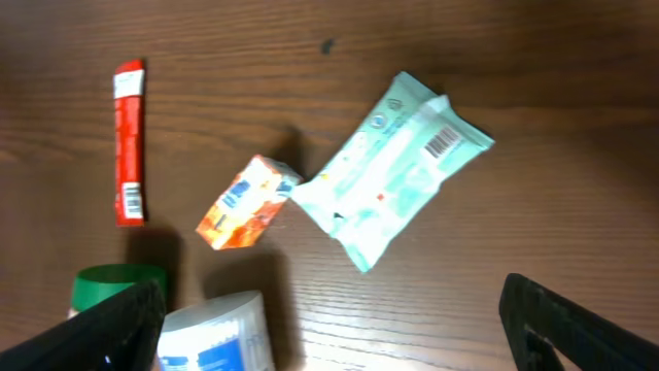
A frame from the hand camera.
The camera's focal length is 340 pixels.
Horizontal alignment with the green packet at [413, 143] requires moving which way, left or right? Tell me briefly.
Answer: Looks like right.
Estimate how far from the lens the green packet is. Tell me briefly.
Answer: 0.238 m.
